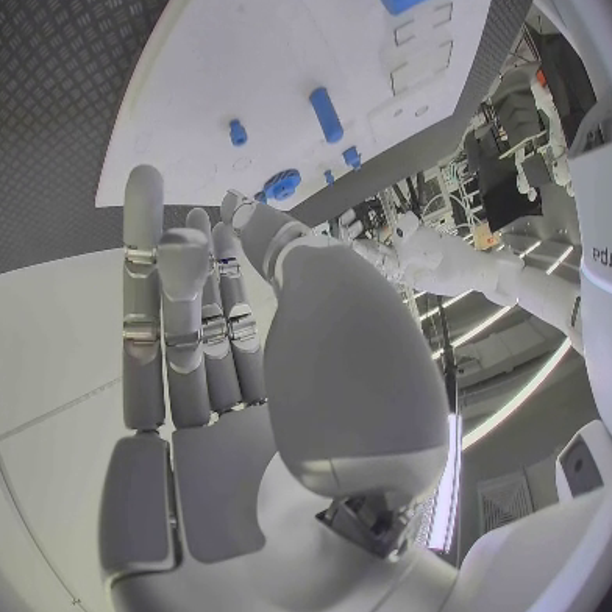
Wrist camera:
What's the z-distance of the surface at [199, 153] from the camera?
15.7 cm, roughly.
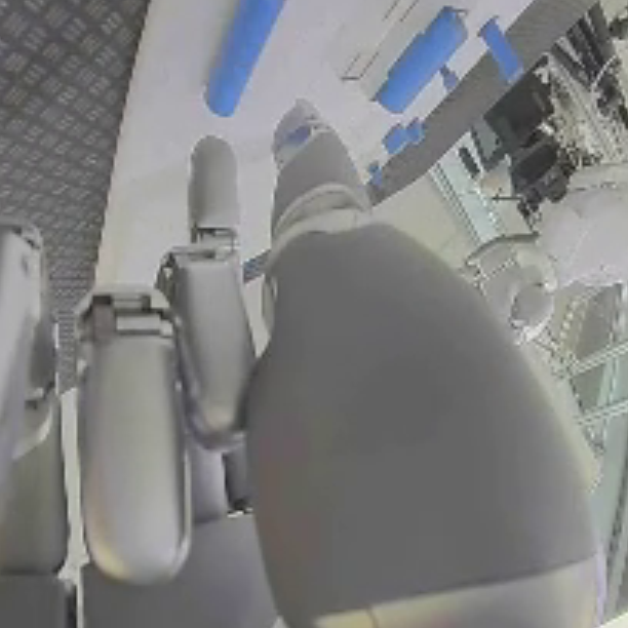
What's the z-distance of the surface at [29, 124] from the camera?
11.4 cm, roughly.
